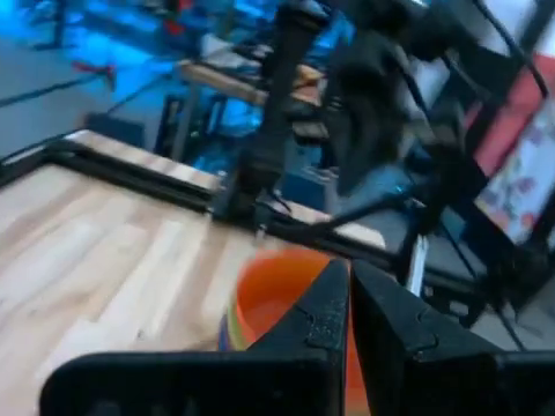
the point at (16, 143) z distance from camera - 250 centimetres
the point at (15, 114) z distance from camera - 283 centimetres
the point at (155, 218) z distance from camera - 73 centimetres
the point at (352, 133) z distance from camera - 38 centimetres
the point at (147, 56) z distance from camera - 463 centimetres
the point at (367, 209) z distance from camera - 79 centimetres
